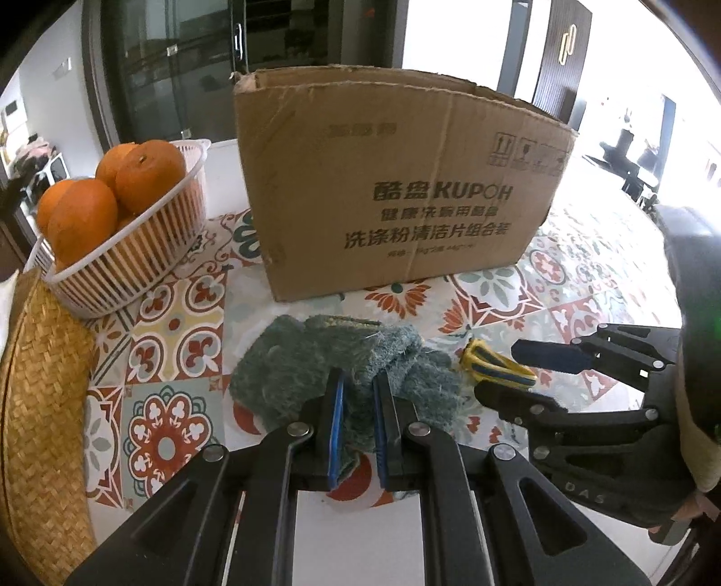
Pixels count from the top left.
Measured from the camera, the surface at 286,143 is 108 mm away.
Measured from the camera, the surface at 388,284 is 216 mm away.
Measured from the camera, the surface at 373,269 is 196 mm away.
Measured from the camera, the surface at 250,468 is 65 mm away.
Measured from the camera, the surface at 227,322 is 194 mm away.
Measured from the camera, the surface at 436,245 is 191 mm away.
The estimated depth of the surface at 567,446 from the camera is 79 mm.
